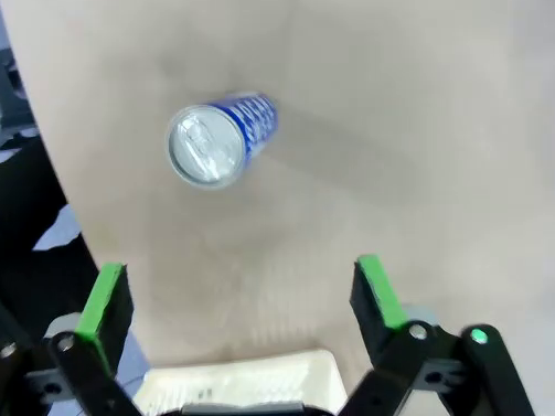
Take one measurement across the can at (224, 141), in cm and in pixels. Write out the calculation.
True span ≈ 5.0 cm
Opposite edges: (214, 102), (234, 180)
Span in the image = √((234 - 214)² + (180 - 102)²) = 81 px
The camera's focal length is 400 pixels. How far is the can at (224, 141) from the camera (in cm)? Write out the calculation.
Depth = focal length · true span / span in the image = 400 · 5.0 / 81 = 24.7 cm
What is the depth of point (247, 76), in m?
0.36
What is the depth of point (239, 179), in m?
0.39
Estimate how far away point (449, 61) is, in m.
0.31
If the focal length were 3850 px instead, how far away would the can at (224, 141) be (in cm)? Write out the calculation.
Depth = focal length · true span / span in the image = 3850 · 5.0 / 81 = 237.7 cm
